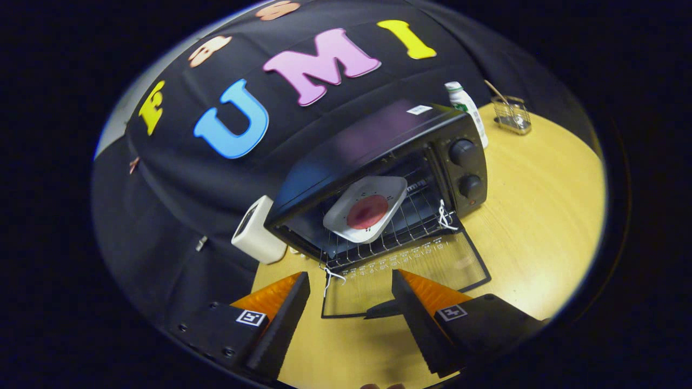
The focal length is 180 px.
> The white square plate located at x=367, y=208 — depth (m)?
0.295
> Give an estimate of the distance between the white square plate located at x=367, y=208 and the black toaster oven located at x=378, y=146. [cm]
12.9
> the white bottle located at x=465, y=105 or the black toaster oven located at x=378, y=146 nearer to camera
black toaster oven
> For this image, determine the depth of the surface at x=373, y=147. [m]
0.208
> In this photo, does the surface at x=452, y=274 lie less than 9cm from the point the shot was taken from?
no
